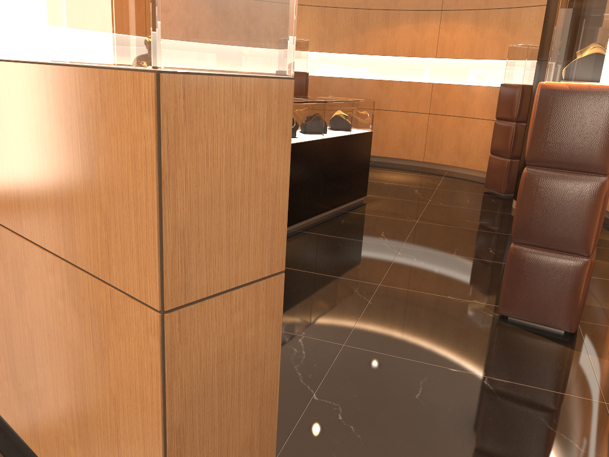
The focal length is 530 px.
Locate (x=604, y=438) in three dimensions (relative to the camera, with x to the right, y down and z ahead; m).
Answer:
(1.32, 0.92, 2.32)

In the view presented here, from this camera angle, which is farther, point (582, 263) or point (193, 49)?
point (582, 263)

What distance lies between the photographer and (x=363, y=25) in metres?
9.13

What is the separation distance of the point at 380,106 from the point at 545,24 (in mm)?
3684

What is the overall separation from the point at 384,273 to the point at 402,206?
7.77 feet

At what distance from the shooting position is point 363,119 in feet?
20.0

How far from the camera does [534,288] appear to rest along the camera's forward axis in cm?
327

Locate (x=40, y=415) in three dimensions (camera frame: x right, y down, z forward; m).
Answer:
(-0.89, 0.63, 1.78)

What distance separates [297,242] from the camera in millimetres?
4771

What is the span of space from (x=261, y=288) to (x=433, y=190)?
20.8 feet

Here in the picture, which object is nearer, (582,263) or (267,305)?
(267,305)

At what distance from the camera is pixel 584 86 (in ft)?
9.56

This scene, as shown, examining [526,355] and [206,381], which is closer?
[206,381]

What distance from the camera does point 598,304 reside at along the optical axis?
3.78 metres

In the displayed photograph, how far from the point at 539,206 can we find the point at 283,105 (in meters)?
2.36

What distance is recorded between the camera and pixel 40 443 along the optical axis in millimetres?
1830

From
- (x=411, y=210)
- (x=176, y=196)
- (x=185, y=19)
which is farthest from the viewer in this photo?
(x=411, y=210)

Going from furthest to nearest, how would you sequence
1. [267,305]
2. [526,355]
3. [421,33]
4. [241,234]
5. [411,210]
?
[421,33] > [411,210] > [526,355] > [267,305] > [241,234]

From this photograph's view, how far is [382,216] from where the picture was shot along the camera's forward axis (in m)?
5.83

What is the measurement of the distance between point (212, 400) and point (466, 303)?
8.83ft

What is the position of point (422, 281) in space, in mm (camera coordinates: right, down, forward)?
(901, 402, 4026)

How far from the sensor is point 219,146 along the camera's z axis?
118 cm

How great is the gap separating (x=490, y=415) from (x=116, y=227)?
1.97 m
